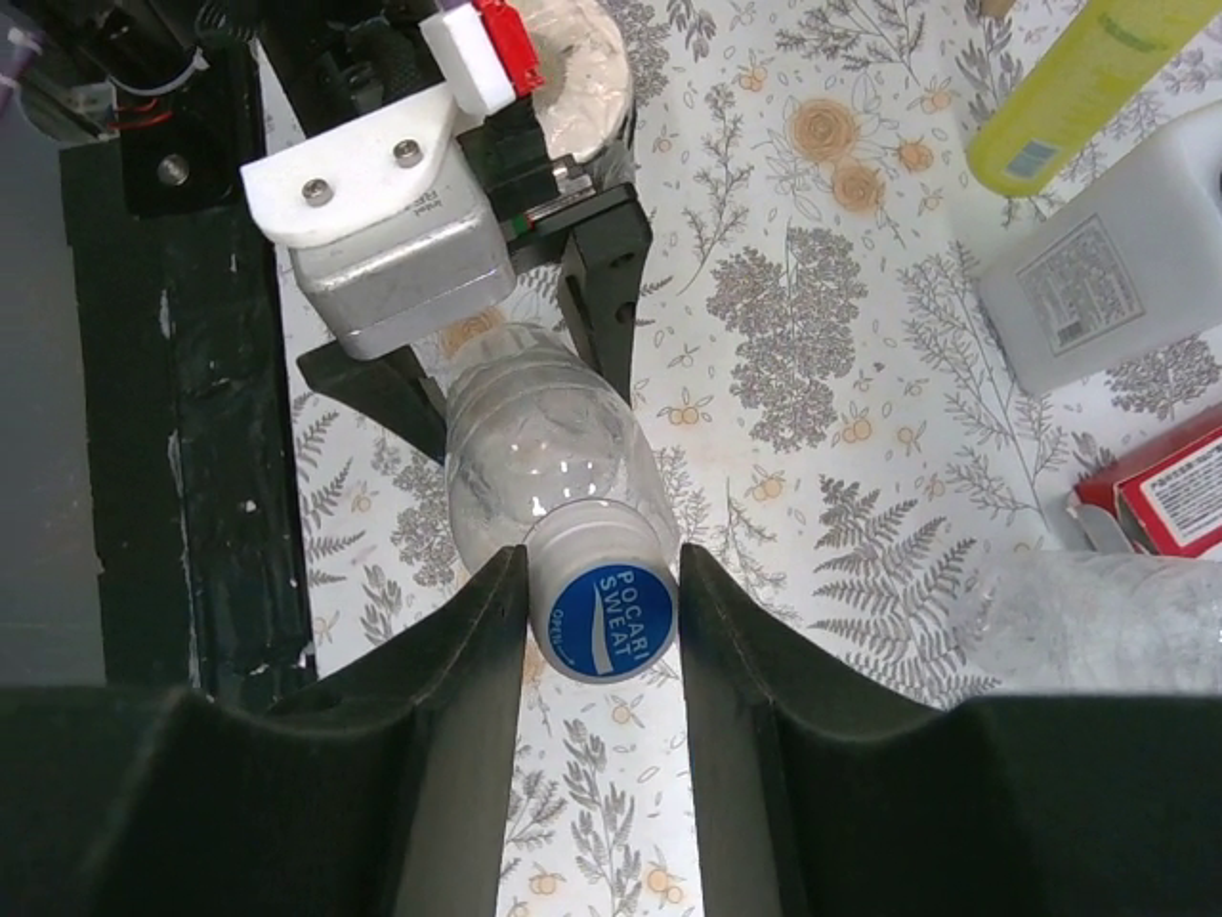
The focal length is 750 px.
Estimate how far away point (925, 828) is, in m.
0.041
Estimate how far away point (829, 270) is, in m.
0.429
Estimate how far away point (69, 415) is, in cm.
44.9
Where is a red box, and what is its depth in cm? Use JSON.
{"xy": [1159, 491], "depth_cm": 36.7}
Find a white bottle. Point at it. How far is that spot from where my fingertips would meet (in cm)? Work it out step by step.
Where the fingertips would meet: at (604, 563), depth: about 14.9 cm
White bottle: at (1114, 281), depth: about 31.3 cm
Forward = object depth - fingertip depth = 31.3 - 14.9 = 16.4 cm
Right of the fingertips: about 21.3 cm
Down from the fingertips: about -9.7 cm
Total distance = sqrt(forward^2 + right^2 + down^2) = sqrt(16.4^2 + 21.3^2 + (-9.7)^2) = 28.6 cm
